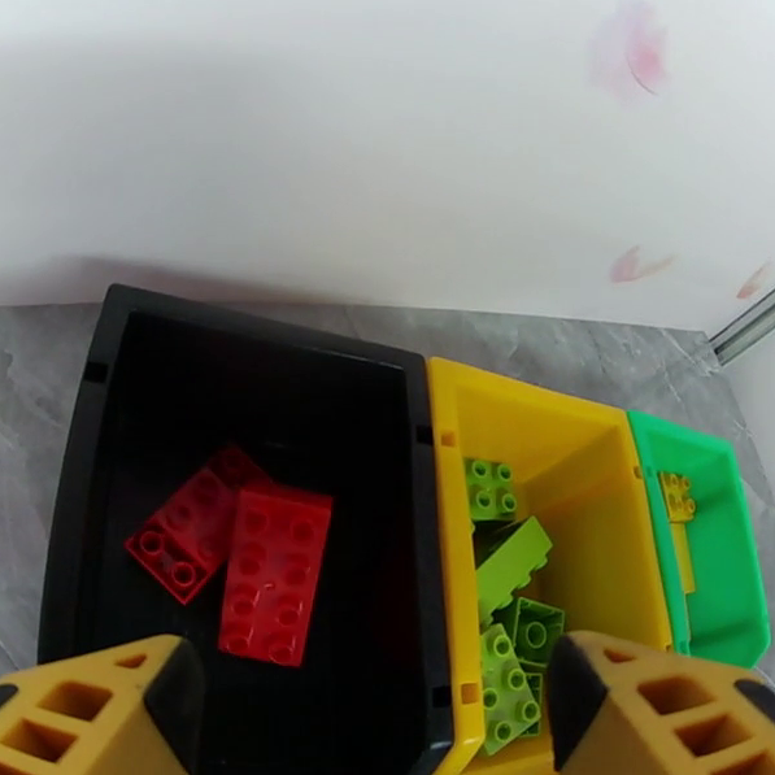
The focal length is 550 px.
**Question:** sideways offset the black bin located at 186,378 vs gripper
(Unit: centimeters)
**Answer:** left 7

**Question:** Where along the depth axis is the yellow bin located at 567,447, counting from the camera (centimeters)? Number only.
**Answer:** 27

**Question:** For the yellow bin located at 567,447, what's the left/right correction for the gripper (centimeters)?
**Answer:** right 10

**Question:** How far forward is the black bin located at 186,378, measured from the fingertips along where the gripper points (centimeters)? Number only.
**Answer:** 12

